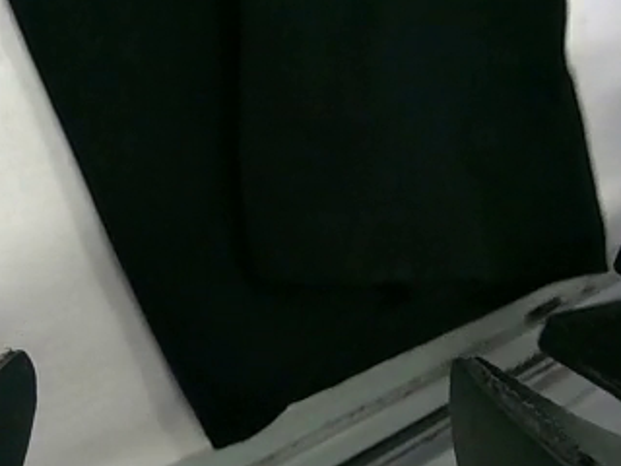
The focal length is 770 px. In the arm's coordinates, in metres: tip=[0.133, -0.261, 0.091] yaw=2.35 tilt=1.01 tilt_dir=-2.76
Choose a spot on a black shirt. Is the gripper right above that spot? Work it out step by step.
Black shirt: at (315, 80)
Going straight down, the gripper lands at: (114, 344)
Gap right in the picture ≈ 0.055 m
Gap up in the picture ≈ 0.079 m
Picture right, in the arm's axes = (cos(yaw), sin(yaw)) = (cos(2.35), sin(2.35)) = (-0.703, 0.711)
Picture up, in the arm's axes = (-sin(yaw), cos(yaw)) = (-0.711, -0.703)
Move = gap right × picture right + gap up × picture up = 0.055 × (-0.703, 0.711) + 0.079 × (-0.711, -0.703) = (-0.095, -0.016) m
New position = tip + move = (0.133, -0.261) + (-0.095, -0.016) = (0.038, -0.277) m
Length of the move = √((-0.095)² + (-0.016)²) = 0.096 m
Lined up (within 0.02 m)? 0.096 ≥ 0.02, so no
